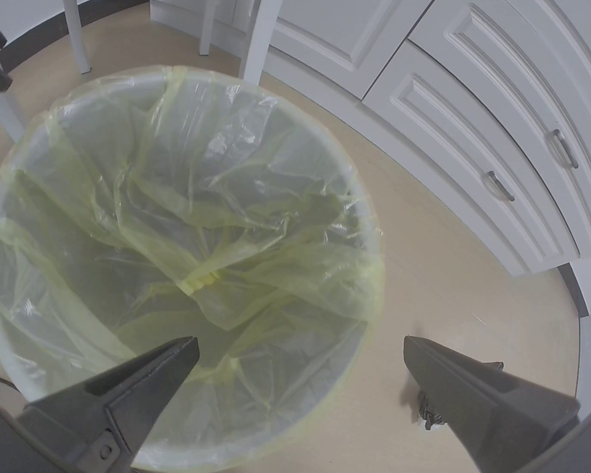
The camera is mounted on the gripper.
Now determine: point 313,334 or point 371,33, which is farther from the camera? Answer in a sentence. Comparing point 313,334 with point 371,33, the object at greater depth is point 371,33.
Now determine: point 317,93 or point 188,145, which is farther from the camera? Answer in a sentence. Comparing point 317,93 with point 188,145, the object at greater depth is point 317,93.
Now determine: point 373,386 or point 482,196, which is farther from the camera? Answer in a sentence. Comparing point 373,386 with point 482,196, the object at greater depth is point 482,196.
Less than 90 centimeters between the lens and point 450,322? Yes or no? yes
